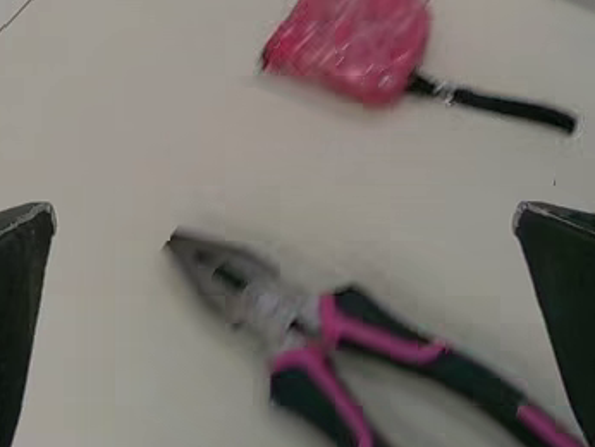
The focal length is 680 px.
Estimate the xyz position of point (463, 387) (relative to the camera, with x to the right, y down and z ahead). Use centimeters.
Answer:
(5.3, 5.2, 22.8)

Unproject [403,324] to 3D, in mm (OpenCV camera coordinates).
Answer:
(35, 33, 233)

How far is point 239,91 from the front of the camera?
28.0cm

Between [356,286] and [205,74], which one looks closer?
[356,286]

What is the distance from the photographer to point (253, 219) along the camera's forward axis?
25.9 centimetres

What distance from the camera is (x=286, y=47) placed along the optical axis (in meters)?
0.279

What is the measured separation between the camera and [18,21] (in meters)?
0.307

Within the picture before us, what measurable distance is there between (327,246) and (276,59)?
0.085 m

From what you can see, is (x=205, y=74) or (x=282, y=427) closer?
(x=282, y=427)

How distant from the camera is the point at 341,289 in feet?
0.775

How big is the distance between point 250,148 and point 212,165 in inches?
0.66

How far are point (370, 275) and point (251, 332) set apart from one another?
0.047 meters

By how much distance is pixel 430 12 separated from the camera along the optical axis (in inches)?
11.21

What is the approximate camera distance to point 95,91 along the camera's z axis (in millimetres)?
288

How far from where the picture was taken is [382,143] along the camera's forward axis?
0.878 feet

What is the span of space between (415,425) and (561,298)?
146 millimetres

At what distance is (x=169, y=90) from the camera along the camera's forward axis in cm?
28.4

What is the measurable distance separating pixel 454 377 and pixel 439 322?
21mm

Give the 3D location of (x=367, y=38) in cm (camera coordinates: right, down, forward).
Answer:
(2.8, -7.5, 27.1)

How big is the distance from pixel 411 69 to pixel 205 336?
133mm
